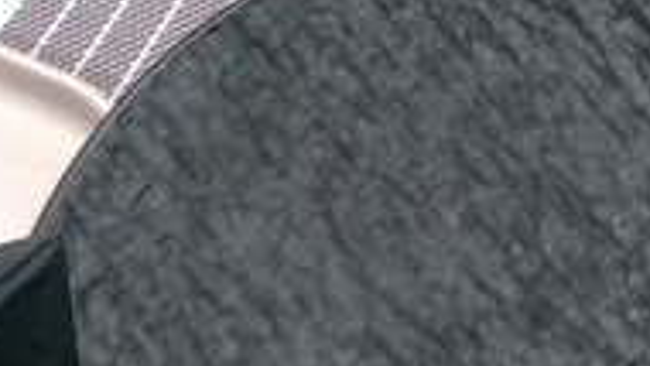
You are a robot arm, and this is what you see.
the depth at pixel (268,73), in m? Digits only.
0.158
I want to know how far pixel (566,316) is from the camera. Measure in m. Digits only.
0.140
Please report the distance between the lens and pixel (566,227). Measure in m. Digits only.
0.147
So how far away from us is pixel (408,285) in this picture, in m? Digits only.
0.144
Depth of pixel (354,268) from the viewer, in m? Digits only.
0.146
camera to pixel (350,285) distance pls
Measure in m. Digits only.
0.144
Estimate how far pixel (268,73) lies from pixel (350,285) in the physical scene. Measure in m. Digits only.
0.048
